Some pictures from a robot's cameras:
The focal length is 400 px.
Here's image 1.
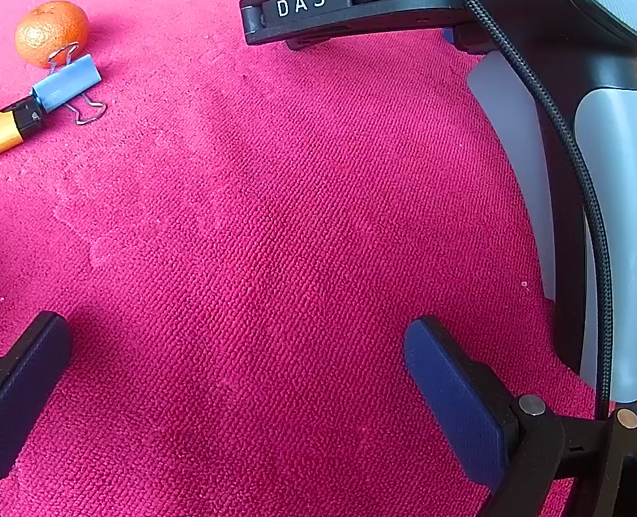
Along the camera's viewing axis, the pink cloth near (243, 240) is 129 millimetres out.
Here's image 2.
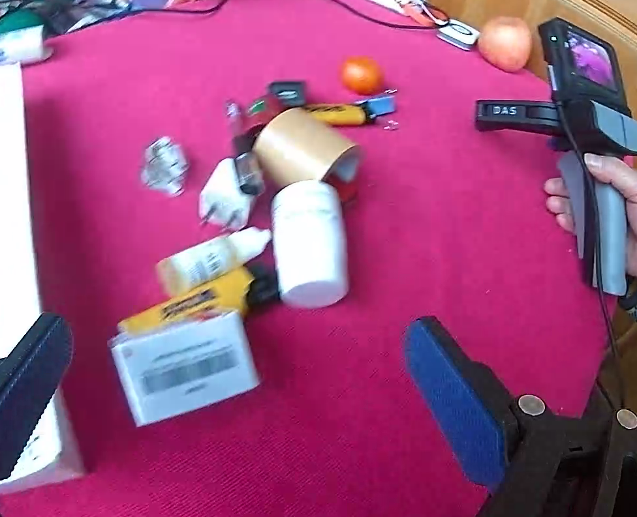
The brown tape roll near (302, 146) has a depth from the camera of 222 millimetres.
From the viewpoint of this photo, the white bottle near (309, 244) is 191 millimetres away.
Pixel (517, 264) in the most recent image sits 264 millimetres from the camera.
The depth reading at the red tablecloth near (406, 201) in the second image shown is 276 millimetres.
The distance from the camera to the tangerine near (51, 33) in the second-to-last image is 139 millimetres.
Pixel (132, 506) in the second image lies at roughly 126 millimetres from the camera.
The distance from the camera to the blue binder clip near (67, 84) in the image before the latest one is 139 millimetres.
